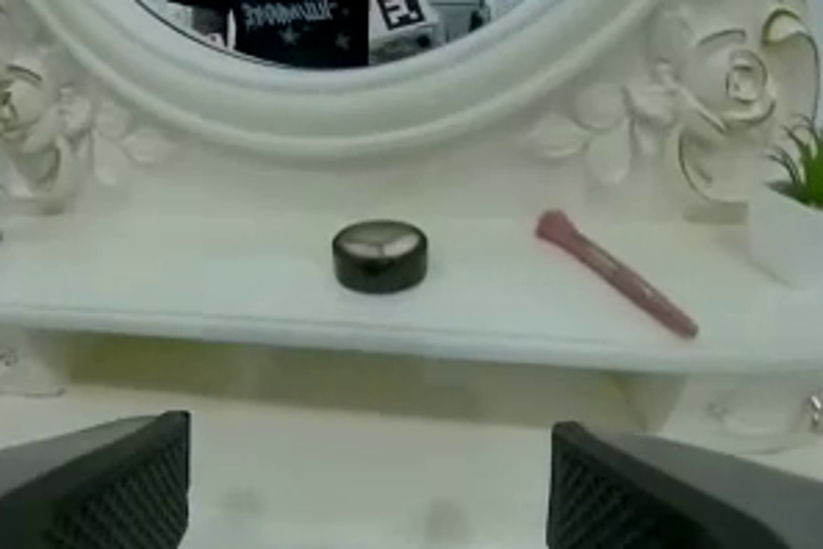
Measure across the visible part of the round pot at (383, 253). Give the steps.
Actual size ~ 4.6 cm
Edge pixels: (333, 257), (428, 257)
Size in pixels = 428 - 333 = 95 px
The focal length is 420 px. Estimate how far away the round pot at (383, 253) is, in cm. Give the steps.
Depth = focal length * actual size / size in pixels = 420 * 4.6 / 95 = 20.3 cm
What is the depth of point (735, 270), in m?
0.194
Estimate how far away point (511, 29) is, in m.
0.210
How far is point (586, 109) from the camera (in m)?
0.231
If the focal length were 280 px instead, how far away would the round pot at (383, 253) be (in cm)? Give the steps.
Depth = focal length * actual size / size in pixels = 280 * 4.6 / 95 = 13.6 cm
